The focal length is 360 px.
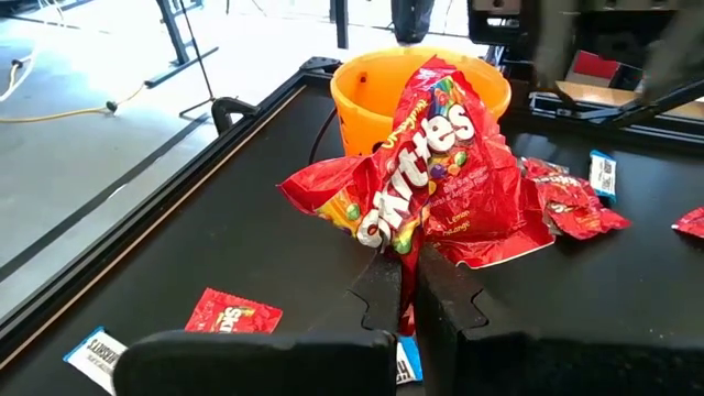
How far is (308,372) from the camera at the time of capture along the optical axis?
0.04 meters

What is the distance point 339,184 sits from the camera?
0.09 meters

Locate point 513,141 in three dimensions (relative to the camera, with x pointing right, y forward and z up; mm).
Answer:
(228, 511, 87)

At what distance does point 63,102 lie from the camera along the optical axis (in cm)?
238.3

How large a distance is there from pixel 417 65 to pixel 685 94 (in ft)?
1.13

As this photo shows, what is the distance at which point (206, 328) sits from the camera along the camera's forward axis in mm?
302

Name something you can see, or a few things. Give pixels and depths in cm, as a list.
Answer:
- red candy packet [433, 165]: 10.0 cm

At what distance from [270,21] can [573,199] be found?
3.71 metres

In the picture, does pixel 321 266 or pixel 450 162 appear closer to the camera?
pixel 450 162

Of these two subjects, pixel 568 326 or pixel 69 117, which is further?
pixel 69 117

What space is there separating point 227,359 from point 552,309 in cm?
35.6

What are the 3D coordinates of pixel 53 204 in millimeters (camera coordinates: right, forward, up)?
(-1452, 1693, -11)

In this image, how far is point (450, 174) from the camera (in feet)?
0.34

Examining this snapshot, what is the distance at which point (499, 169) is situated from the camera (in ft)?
0.36

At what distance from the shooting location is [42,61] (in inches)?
112.78

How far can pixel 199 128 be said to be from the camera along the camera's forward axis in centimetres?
213.5

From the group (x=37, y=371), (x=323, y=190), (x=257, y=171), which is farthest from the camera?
(x=257, y=171)

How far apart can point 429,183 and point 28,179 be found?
2.44 m
